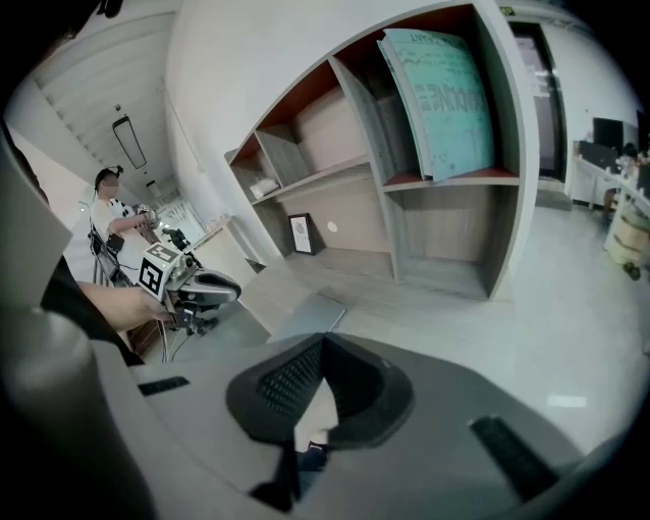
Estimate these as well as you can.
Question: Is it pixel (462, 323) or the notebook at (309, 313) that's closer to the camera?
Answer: Pixel (462, 323)

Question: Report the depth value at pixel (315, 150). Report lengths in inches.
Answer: 17.4 in

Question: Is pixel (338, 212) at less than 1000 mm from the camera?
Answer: Yep

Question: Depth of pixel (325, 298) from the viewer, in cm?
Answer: 48.8 cm

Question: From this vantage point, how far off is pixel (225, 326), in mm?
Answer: 1251 mm

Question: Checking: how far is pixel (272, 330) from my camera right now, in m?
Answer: 0.462 m

